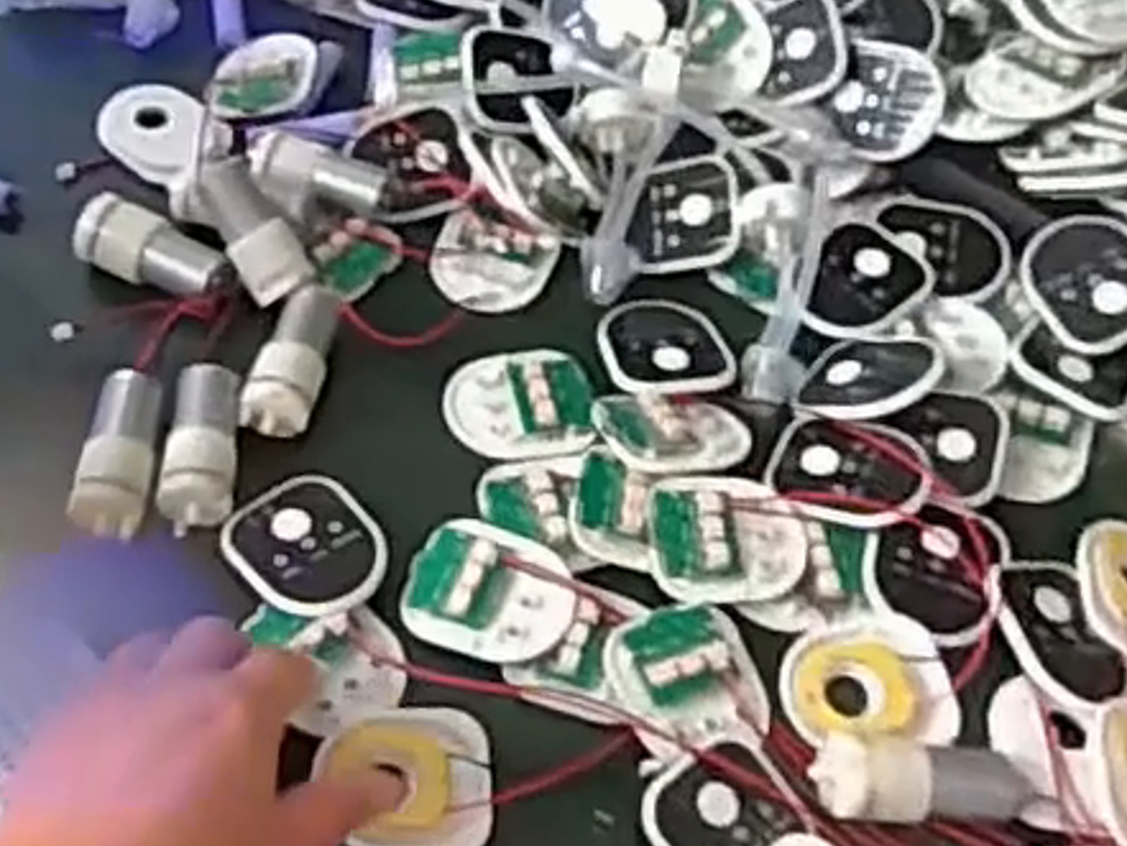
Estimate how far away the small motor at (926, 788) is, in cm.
49.3
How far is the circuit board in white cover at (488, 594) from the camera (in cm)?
53.3
